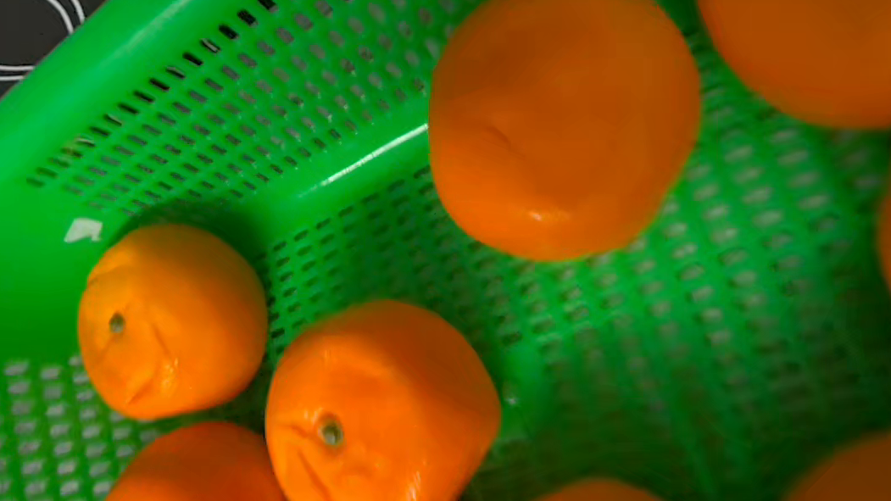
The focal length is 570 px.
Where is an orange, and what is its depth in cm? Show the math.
Position in the image: (565, 78)
Edges: (430, 116), (698, 116)
Size in the image = 698 - 430 = 268 px
Actual size ≈ 6.9 cm
Depth = focal length * actual size / size in the image = 570 * 6.9 / 268 = 14.7 cm
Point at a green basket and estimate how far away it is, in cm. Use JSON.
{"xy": [696, 357], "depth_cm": 17.2}
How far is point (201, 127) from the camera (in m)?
0.188
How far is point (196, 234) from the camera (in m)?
0.221
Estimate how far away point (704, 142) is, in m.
0.173
